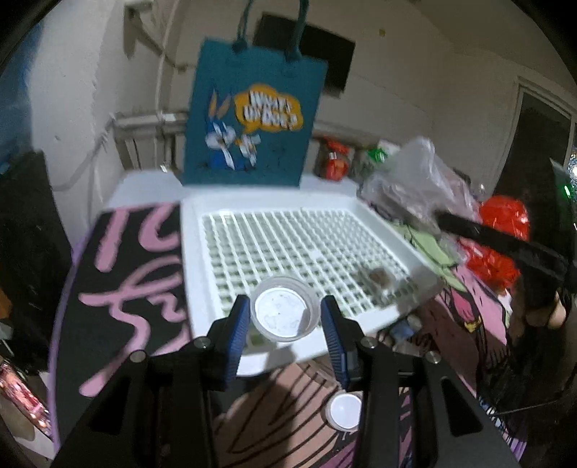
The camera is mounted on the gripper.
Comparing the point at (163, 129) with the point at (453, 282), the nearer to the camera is the point at (453, 282).
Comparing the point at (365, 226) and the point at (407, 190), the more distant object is the point at (407, 190).
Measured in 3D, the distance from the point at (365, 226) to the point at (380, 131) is 2.09 m.
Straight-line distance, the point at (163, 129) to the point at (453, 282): 0.67 m.
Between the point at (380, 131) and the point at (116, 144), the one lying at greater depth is the point at (380, 131).
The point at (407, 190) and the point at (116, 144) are 0.70 m apart.
